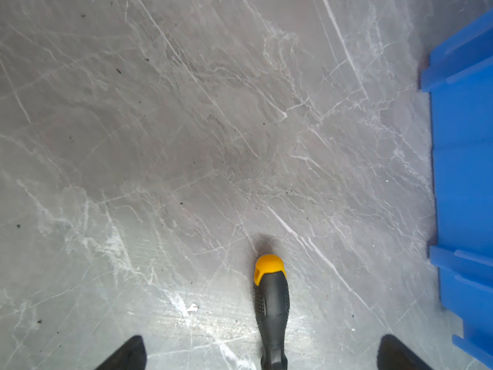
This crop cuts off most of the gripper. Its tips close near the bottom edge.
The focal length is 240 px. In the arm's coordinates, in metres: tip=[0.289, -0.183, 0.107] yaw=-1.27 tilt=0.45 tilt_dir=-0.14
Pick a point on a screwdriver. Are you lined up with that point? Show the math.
Screwdriver: at (271, 317)
Spot straight below the gripper: (238, 274)
Offset right in the image ~ 0.020 m
Offset up in the image ~ -0.023 m
Image right, in the arm's axes = (cos(yaw), sin(yaw)) = (cos(-1.27), sin(-1.27)) = (0.296, -0.955)
Image up, in the arm's axes = (-sin(yaw), cos(yaw)) = (0.955, 0.296)
Move = offset right * image right + offset up * image up = 0.020 * (0.296, -0.955) + (-0.023) * (0.955, 0.296) = (-0.016, -0.026) m
Goal = tip + move = (0.289, -0.183) + (-0.016, -0.026) = (0.273, -0.209) m
Length of the move = sqrt((-0.016)**2 + (-0.026)**2) = 0.031 m
Lined up (within 0.02 m)? 0.031 >= 0.02, so no
